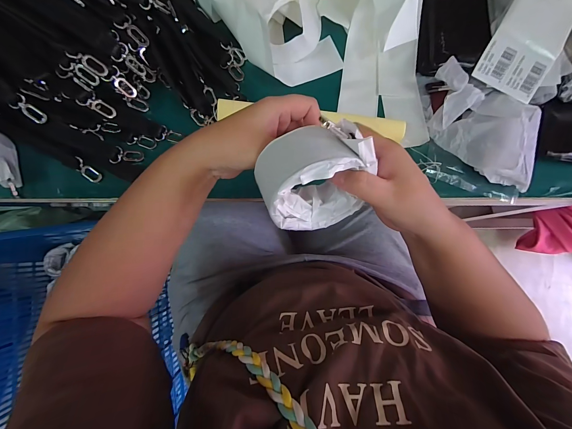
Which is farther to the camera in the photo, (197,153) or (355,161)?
(197,153)

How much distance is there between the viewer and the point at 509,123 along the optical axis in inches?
14.40

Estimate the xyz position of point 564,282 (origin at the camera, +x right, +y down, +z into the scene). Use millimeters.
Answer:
(1158, 285, 1090)

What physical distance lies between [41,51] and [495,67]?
0.612 m

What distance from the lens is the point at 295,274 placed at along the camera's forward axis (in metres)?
0.365

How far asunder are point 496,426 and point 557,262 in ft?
4.433

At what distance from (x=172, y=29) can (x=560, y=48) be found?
559 mm

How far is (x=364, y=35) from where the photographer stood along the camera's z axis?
415 millimetres

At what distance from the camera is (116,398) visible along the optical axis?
0.244 meters

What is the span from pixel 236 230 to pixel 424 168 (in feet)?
1.059

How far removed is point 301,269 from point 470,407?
0.234 m

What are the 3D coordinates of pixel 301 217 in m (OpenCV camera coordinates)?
(0.014, 0.002, 0.238)

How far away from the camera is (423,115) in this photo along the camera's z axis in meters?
0.411

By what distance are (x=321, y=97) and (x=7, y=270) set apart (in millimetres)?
1032

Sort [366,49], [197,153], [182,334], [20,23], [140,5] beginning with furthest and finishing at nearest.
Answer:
[182,334] > [366,49] > [140,5] > [20,23] > [197,153]

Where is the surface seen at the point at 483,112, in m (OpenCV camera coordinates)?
(0.290, -0.150, 0.384)

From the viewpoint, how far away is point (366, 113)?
416 mm

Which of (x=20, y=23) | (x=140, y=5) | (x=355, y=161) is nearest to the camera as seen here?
(x=355, y=161)

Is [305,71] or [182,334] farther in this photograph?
[182,334]

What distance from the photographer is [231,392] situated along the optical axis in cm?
20.8

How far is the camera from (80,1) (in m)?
0.339

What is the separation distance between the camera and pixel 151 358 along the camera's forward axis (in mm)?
278

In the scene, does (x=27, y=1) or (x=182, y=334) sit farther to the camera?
(x=182, y=334)
